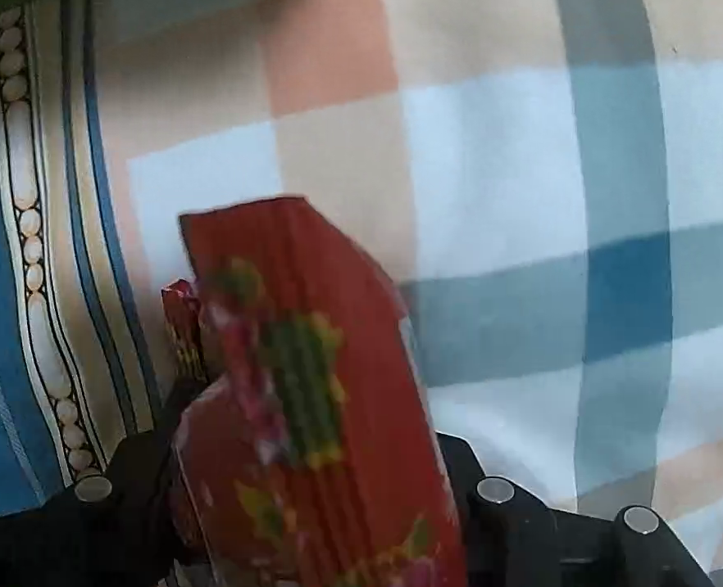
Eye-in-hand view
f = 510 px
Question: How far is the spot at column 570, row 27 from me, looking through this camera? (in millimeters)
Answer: Close to 102 millimeters.

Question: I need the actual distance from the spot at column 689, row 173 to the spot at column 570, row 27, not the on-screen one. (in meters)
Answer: My estimate is 0.049 meters.

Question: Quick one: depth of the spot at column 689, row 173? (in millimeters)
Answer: The depth is 111 millimeters.

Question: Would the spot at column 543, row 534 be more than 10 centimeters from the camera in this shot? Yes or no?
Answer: No

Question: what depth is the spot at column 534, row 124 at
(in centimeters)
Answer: It's roughly 10.6 centimeters from the lens.

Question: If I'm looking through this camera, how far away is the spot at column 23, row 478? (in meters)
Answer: Maybe 0.116 meters.

